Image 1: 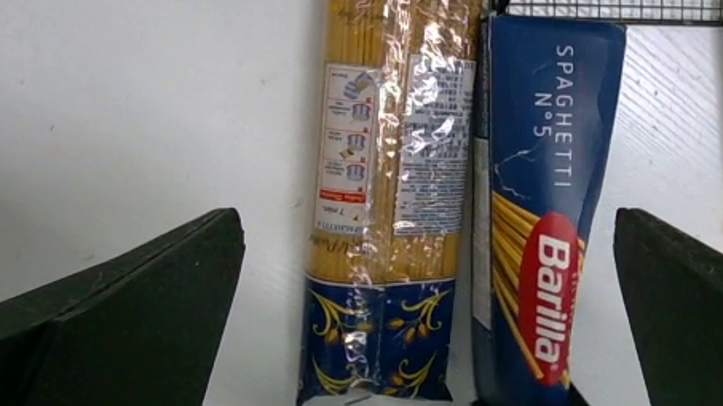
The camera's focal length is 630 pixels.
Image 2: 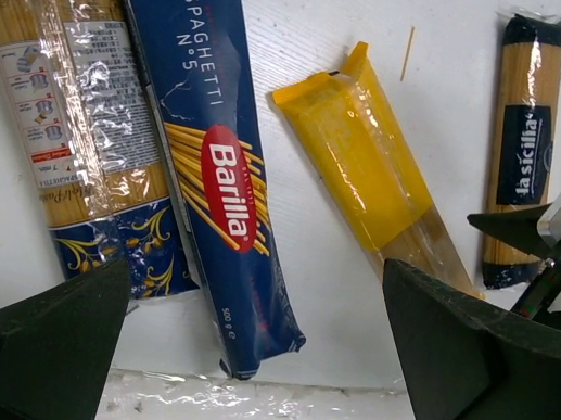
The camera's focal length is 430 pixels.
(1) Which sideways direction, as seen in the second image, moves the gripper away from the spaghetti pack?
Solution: right
